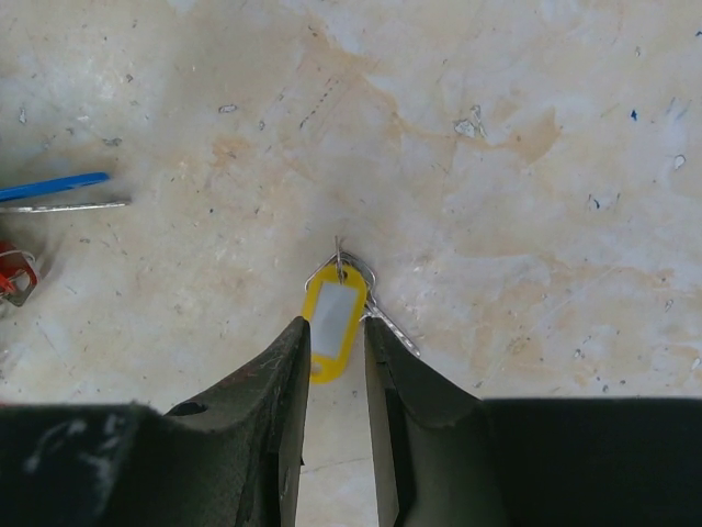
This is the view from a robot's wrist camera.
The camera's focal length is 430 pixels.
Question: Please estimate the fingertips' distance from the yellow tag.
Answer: About 17 millimetres

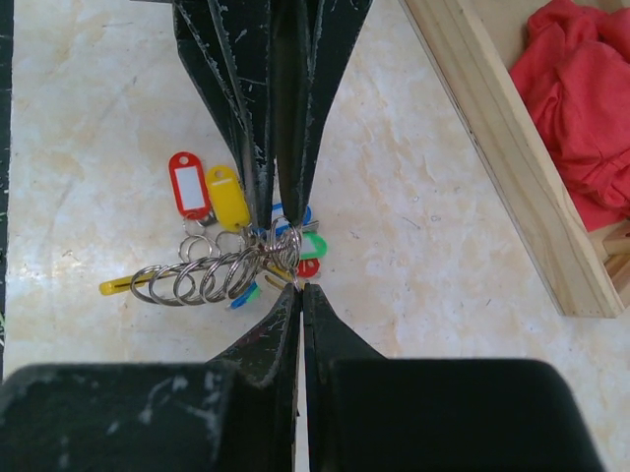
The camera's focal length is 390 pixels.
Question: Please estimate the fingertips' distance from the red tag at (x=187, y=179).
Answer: About 158 millimetres

